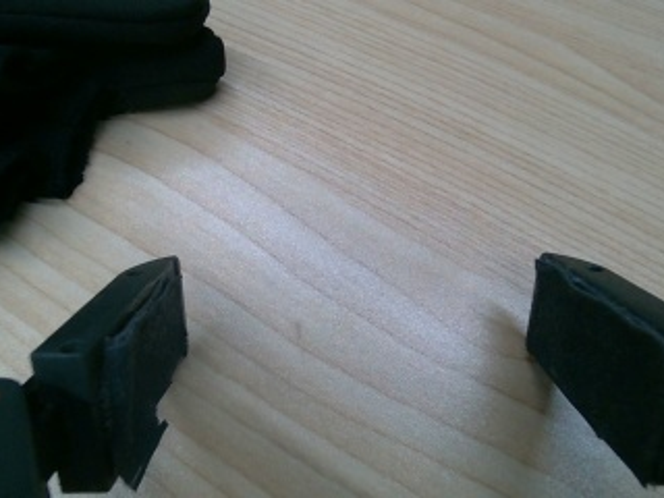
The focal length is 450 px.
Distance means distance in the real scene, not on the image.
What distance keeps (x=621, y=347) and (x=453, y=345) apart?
4.0 cm

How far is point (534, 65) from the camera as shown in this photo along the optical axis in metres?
0.151

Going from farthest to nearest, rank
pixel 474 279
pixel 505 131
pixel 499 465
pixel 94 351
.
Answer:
pixel 505 131, pixel 474 279, pixel 499 465, pixel 94 351

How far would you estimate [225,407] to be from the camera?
0.314 ft

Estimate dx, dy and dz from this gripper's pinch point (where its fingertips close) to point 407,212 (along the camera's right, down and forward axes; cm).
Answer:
(1.5, -1.8, 0.9)

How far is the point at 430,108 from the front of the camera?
0.140 metres

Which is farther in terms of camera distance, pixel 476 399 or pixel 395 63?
pixel 395 63

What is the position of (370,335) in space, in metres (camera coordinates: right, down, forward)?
(0.009, 0.020, 0.105)

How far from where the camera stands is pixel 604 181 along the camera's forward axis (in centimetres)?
12.9

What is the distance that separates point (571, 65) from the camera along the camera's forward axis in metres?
0.152

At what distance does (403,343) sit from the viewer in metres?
0.104

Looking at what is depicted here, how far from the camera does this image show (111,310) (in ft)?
0.225

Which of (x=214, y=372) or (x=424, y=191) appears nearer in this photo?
(x=214, y=372)

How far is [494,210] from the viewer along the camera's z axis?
12.3 cm

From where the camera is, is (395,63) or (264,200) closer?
(264,200)

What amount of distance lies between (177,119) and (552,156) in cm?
11.2

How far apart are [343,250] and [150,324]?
0.055 metres

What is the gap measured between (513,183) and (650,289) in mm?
42

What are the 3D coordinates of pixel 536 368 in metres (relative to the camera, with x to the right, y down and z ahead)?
(0.046, 0.027, 0.102)

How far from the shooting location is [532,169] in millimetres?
130

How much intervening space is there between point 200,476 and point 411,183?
0.290 ft

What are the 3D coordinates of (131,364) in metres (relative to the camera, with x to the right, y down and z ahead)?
(-0.029, 0.017, 0.064)

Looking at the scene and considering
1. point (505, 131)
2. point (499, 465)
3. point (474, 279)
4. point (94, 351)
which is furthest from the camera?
point (505, 131)

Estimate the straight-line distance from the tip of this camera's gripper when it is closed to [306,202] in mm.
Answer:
26

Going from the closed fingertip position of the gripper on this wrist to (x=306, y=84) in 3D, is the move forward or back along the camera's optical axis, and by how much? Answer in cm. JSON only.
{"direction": "forward", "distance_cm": 3.1}

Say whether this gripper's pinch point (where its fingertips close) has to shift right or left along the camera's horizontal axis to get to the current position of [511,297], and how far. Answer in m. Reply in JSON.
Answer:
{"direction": "right", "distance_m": 0.038}

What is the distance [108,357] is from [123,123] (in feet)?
0.312
